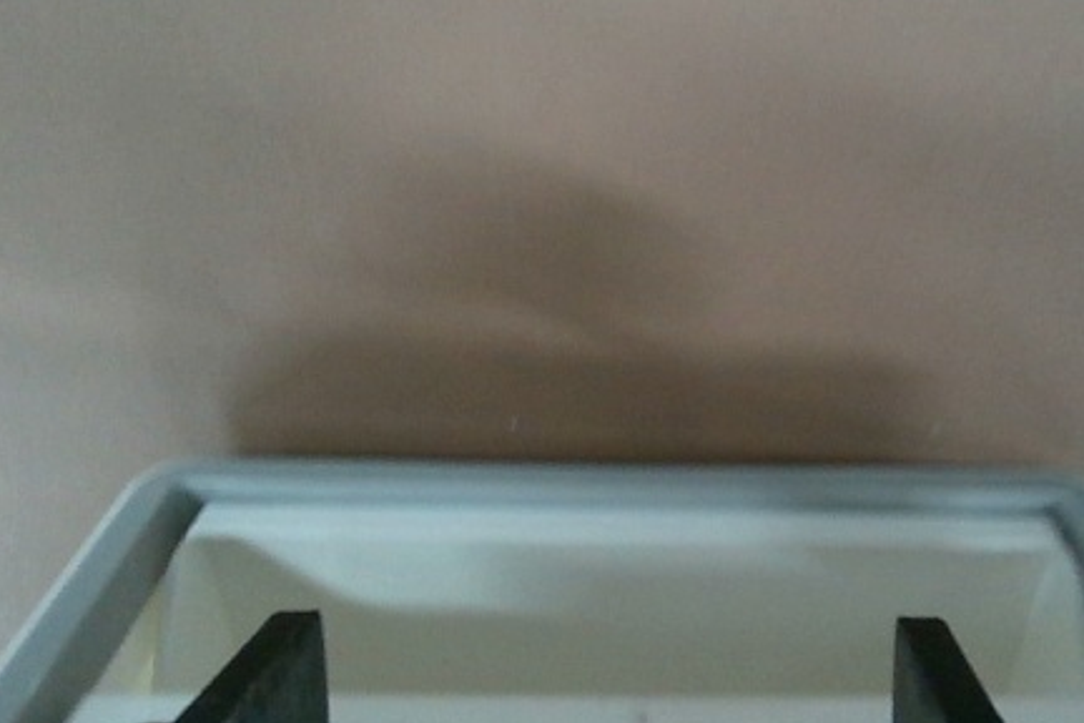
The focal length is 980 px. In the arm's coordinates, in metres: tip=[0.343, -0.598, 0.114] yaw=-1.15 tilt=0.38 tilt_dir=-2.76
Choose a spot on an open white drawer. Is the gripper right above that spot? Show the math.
Open white drawer: pixel (616, 490)
Spot straight below the gripper: (638, 330)
Offset right in the image ~ -0.007 m
Offset up in the image ~ -0.045 m
Image right, in the arm's axes = (cos(yaw), sin(yaw)) = (cos(-1.15), sin(-1.15)) = (0.408, -0.913)
Image up, in the arm's axes = (-sin(yaw), cos(yaw)) = (0.913, 0.408)
Move = offset right * image right + offset up * image up = -0.007 * (0.408, -0.913) + (-0.045) * (0.913, 0.408) = (-0.044, -0.012) m
New position = tip + move = (0.343, -0.598) + (-0.044, -0.012) = (0.299, -0.610) m
Length of the move = sqrt((-0.044)**2 + (-0.012)**2) = 0.046 m
Lined up (within 0.02 m)? 0.046 >= 0.02, so no
